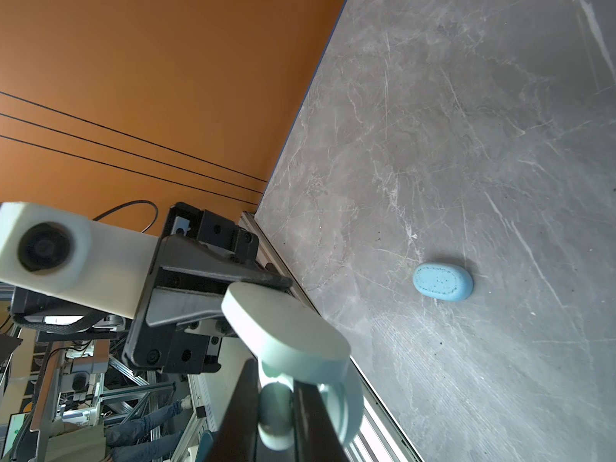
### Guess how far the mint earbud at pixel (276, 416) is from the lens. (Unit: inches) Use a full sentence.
In this image, the depth of the mint earbud at pixel (276, 416) is roughly 3.1 inches.

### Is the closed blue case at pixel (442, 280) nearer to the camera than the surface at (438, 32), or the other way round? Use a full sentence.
Out of the surface at (438, 32) and the closed blue case at pixel (442, 280), closest to the camera is the closed blue case at pixel (442, 280).

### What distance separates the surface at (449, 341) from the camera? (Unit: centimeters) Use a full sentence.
The surface at (449, 341) lies at roughly 32.9 centimeters from the camera.

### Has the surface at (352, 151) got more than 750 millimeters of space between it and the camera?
no

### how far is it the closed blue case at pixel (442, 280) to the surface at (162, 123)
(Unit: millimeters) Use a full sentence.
Measured point to point, the closed blue case at pixel (442, 280) and the surface at (162, 123) are 586 millimeters apart.

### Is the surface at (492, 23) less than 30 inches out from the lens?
yes

